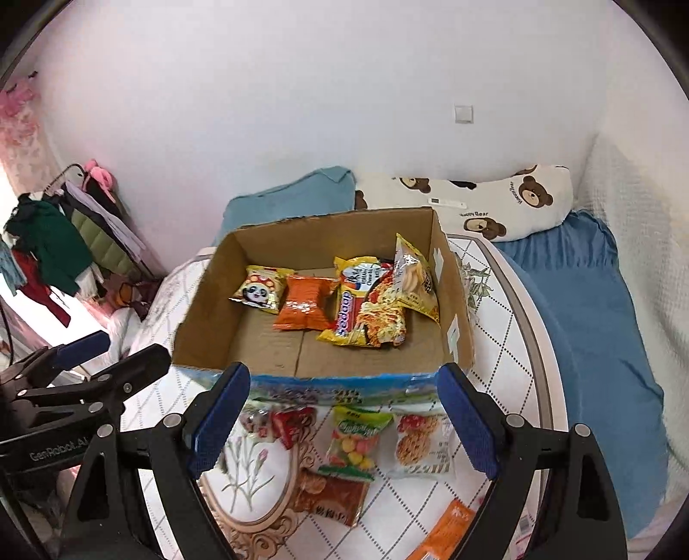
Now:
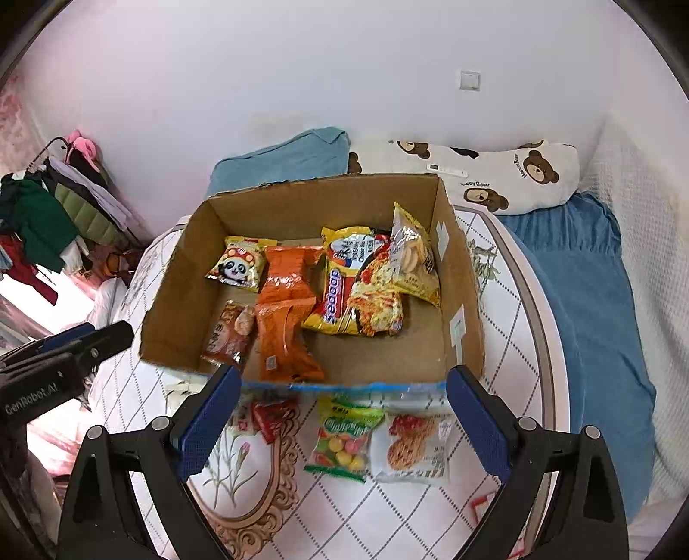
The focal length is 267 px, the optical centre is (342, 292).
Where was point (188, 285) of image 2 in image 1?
[214, 306]
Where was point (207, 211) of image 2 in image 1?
[231, 242]
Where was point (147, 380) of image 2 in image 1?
[169, 394]
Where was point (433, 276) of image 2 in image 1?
[432, 296]
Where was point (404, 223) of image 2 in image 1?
[405, 250]
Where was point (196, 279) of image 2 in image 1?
[221, 301]
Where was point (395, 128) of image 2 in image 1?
[397, 164]
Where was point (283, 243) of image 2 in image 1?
[299, 272]
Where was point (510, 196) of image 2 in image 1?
[508, 222]
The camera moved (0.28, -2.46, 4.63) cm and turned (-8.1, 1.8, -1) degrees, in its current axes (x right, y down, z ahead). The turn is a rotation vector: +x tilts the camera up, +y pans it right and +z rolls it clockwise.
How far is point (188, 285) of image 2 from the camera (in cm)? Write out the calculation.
Same point in image 1: (214, 306)
Lens distortion: too large to triangulate
Depth: about 31.0 cm
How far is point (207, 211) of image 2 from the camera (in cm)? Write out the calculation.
Same point in image 1: (231, 242)
Lens distortion: too large to triangulate
Depth: about 34.2 cm
